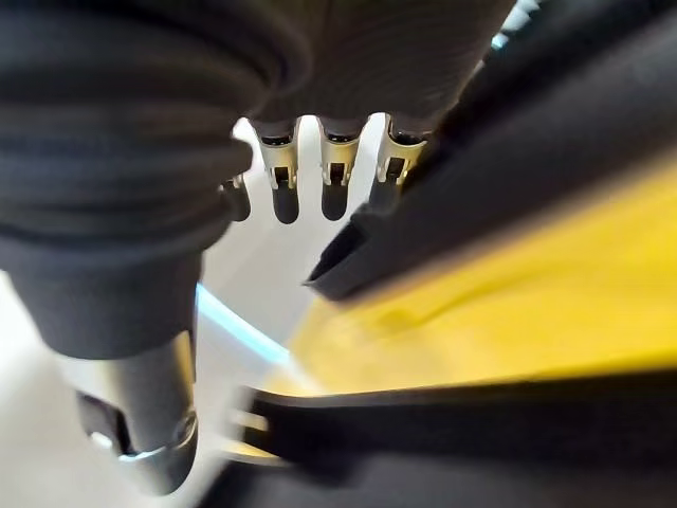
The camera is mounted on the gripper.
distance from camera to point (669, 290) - 4.9 in
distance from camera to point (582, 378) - 4.6 in
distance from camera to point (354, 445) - 6.7 in
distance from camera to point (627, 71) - 4.9 in
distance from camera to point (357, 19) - 2.6 in
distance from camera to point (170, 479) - 4.4 in
